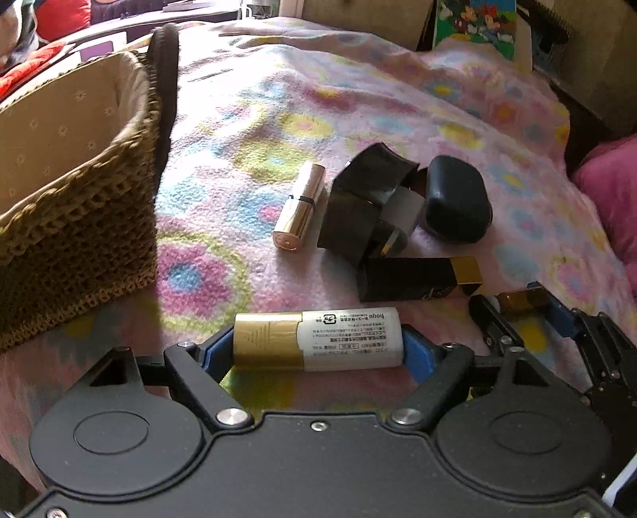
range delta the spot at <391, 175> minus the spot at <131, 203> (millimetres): 55
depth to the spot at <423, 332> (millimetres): 167
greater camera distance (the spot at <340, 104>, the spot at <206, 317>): spot at <340, 104>
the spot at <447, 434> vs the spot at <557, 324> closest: spot at <447, 434>
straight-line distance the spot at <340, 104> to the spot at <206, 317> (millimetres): 268
